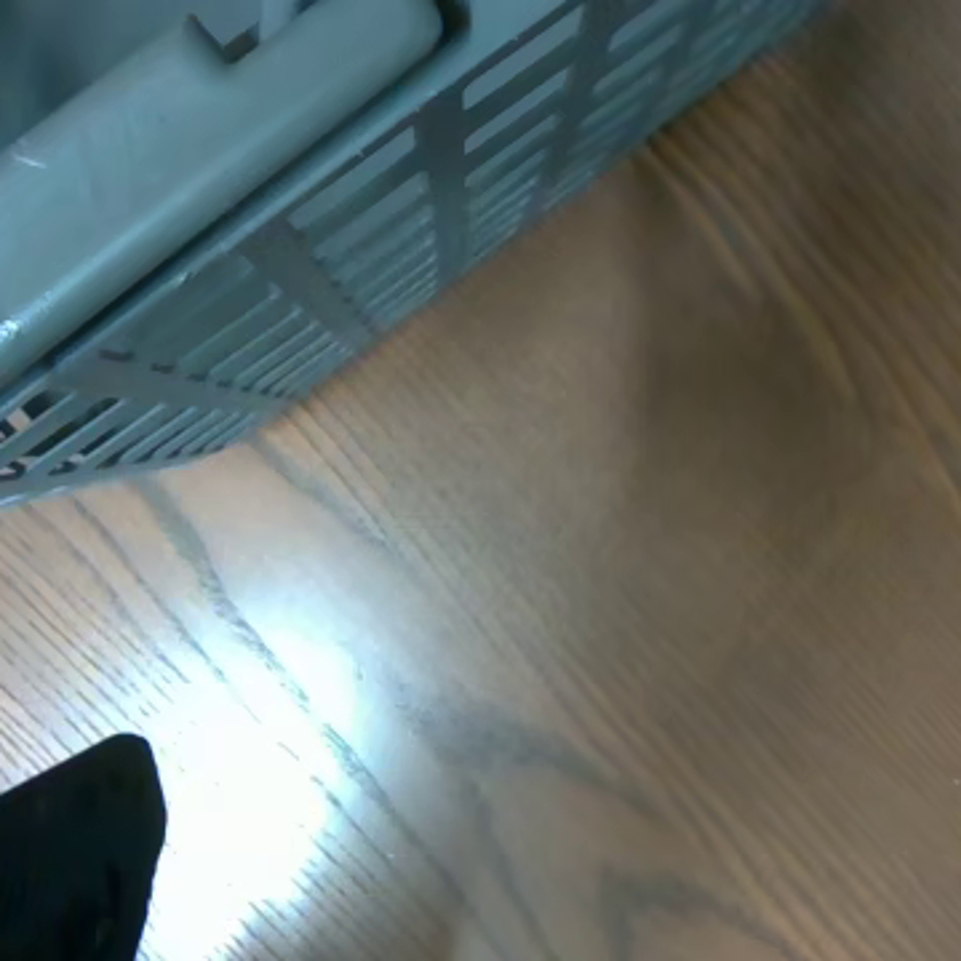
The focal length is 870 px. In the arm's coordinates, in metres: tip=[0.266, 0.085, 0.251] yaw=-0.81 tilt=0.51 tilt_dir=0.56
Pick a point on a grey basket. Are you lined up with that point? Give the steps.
Grey basket: pixel (148, 257)
Spot straight below the gripper: (496, 589)
Gap right in the picture ≈ -0.041 m
Gap up in the picture ≈ 0.054 m
Picture right, in the arm's axes = (cos(yaw), sin(yaw)) = (cos(-0.81), sin(-0.81)) = (0.689, -0.724)
Picture up, in the arm's axes = (-sin(yaw), cos(yaw)) = (0.724, 0.689)
Move = gap right · picture right + gap up · picture up = -0.041 · (0.689, -0.724) + 0.054 · (0.724, 0.689) = (0.011, 0.067) m
New position = tip + move = (0.266, 0.085) + (0.011, 0.067) = (0.277, 0.152) m
Length of the move = √(0.011² + 0.067²) = 0.068 m
Lined up (within 0.02 m)? 0.068 ≥ 0.02, so no
